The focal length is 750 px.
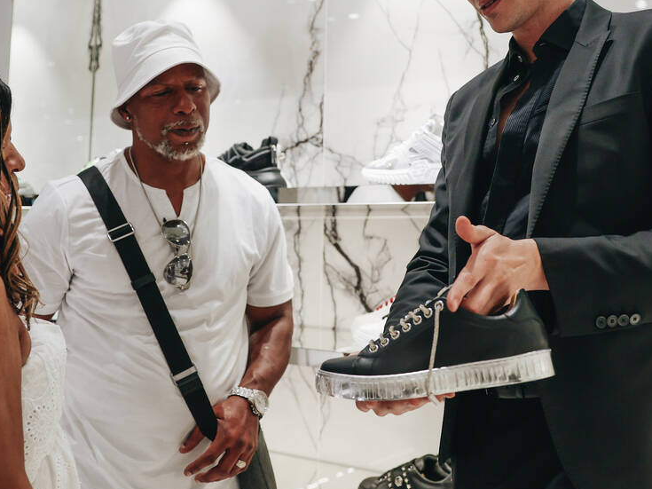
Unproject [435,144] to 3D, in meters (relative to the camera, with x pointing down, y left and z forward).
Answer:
(-0.35, -0.38, 2.63)

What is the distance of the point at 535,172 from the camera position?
3.77 ft

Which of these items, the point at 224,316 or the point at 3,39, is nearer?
the point at 224,316

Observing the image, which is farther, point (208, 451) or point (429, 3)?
point (429, 3)

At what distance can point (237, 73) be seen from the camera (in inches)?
146

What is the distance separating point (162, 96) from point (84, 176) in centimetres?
31

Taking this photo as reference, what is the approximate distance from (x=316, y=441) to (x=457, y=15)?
1935mm

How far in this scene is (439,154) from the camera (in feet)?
8.70

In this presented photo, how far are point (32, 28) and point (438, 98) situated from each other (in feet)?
8.49

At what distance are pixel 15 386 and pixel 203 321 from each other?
36.5 inches

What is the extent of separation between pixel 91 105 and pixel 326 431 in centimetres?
226

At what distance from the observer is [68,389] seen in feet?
6.26

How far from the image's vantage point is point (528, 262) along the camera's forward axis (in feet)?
3.35

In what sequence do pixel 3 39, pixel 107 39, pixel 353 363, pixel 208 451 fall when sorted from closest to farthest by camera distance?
pixel 353 363, pixel 208 451, pixel 3 39, pixel 107 39

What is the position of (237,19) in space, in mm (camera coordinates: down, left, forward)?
(-1119, 443, 3703)

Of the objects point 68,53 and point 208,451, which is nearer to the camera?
point 208,451

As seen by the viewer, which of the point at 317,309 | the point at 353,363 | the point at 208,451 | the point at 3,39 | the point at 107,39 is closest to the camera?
the point at 353,363

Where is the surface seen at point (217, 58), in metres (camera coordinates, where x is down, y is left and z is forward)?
(-0.94, 0.55, 3.77)

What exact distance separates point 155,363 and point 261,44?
215cm

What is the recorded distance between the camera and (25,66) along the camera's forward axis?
4337 millimetres

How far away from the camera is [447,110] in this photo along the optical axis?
1.53m

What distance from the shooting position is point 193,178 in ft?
6.89

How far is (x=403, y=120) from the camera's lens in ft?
10.5
